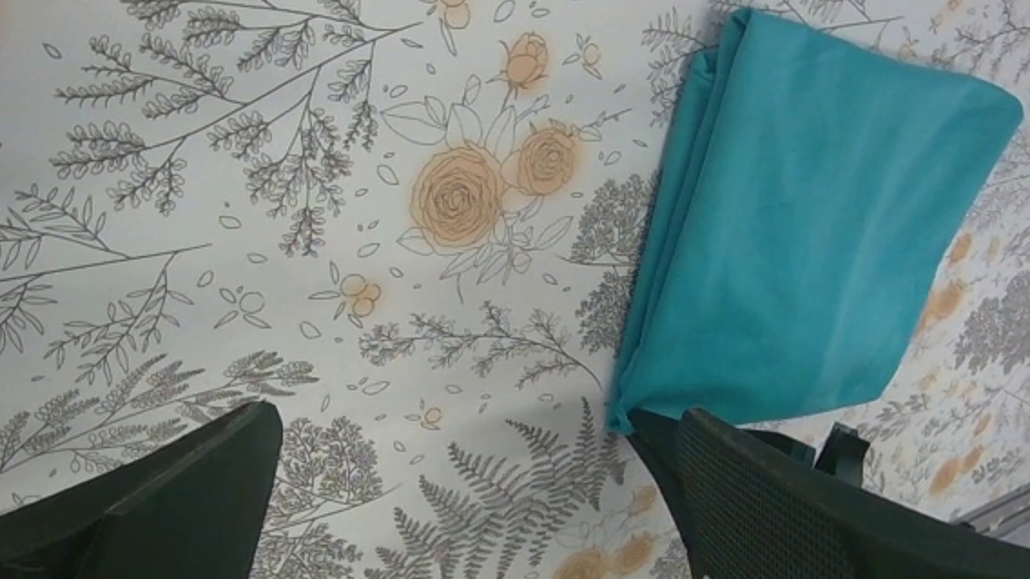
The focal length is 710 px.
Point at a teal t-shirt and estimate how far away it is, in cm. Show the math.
Location: (802, 238)
Opposite edges: (752, 421), (868, 49)
Span in pixels = √((868 - 752)² + (421 - 49)²) = 390 px
Actual span ≈ 19.2 cm
Depth = focal length · actual span / span in pixels = 710 · 19.2 / 390 = 35.0 cm
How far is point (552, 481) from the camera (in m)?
0.36
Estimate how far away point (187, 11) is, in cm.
20.3
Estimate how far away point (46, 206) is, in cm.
20.4
